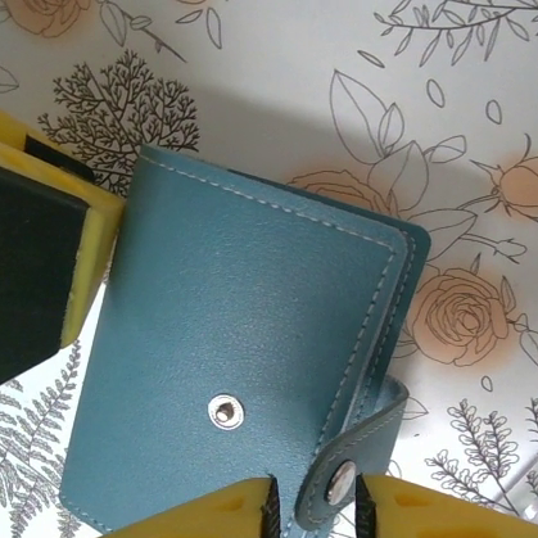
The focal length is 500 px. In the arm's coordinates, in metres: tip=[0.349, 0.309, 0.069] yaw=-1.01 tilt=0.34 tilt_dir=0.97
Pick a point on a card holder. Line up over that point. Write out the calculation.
Card holder: at (258, 298)
Going straight down, the gripper lands at: (318, 498)
Offset right in the image ≈ -0.015 m
Offset up in the image ≈ 0.035 m
Image right, in the arm's axes = (cos(yaw), sin(yaw)) = (cos(-1.01), sin(-1.01)) = (0.532, -0.847)
Image up, in the arm's axes = (-sin(yaw), cos(yaw)) = (0.847, 0.532)
Move = offset right * image right + offset up * image up = -0.015 * (0.532, -0.847) + 0.035 * (0.847, 0.532) = (0.022, 0.031) m
New position = tip + move = (0.349, 0.309) + (0.022, 0.031) = (0.371, 0.340) m
Length of the move = sqrt(0.022^2 + 0.031^2) = 0.038 m
Lined up before moving (within 0.02 m)? 0.038 >= 0.02, so no
